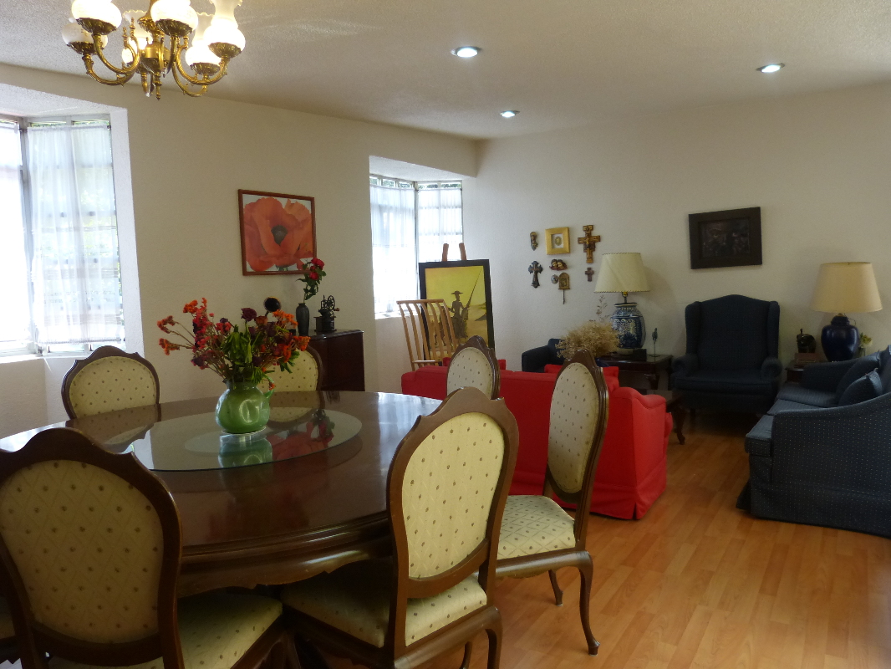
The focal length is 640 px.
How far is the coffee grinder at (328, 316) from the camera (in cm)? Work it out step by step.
Edges: (331, 295), (323, 332)
Physical size ≈ 28.3 cm
Size in pixels = √((331 − 323)² + (332 − 295)²) = 38 px
Distance = focal length × physical size / size in pixels = 640 × 28.3 / 38 = 476.6 cm
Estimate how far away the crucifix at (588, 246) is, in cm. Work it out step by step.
Edges: (588, 224), (590, 263)
Physical size ≈ 37.7 cm
Size in pixels = √((590 − 588)² + (263 − 224)²) = 39 px
Distance = focal length × physical size / size in pixels = 640 × 37.7 / 39 = 618.7 cm
